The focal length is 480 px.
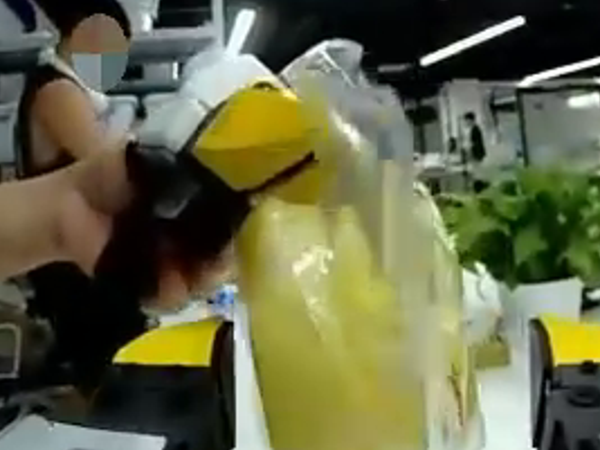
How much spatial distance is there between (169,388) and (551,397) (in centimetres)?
7.5

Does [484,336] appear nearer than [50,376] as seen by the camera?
Yes

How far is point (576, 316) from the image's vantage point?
71.3 cm

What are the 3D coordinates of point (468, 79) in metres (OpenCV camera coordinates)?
(1.957, -1.661, 5.094)

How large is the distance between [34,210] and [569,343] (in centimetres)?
26.9

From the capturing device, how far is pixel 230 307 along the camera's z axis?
1182mm

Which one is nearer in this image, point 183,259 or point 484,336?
point 183,259

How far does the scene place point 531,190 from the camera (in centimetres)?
66.0

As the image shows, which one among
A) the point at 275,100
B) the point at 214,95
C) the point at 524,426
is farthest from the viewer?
the point at 524,426

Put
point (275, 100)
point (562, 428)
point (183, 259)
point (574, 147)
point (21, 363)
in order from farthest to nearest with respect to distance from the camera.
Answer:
point (574, 147), point (21, 363), point (183, 259), point (275, 100), point (562, 428)

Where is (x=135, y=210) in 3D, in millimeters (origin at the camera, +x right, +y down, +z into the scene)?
(-78, -4, 218)

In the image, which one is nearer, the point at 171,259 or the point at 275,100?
the point at 275,100

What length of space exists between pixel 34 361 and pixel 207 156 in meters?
1.990

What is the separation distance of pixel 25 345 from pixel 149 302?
185.6cm

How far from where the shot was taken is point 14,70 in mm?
2326

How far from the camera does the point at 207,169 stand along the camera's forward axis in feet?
0.479

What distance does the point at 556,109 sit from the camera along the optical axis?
15.278ft

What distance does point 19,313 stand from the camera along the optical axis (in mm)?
1672

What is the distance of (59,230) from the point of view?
9.68 inches

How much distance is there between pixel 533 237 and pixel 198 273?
590 millimetres

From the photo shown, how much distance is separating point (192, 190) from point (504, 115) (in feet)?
17.835

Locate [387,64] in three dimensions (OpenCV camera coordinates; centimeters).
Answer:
(102.8, -190.2, 534.1)

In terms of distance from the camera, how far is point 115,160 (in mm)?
220
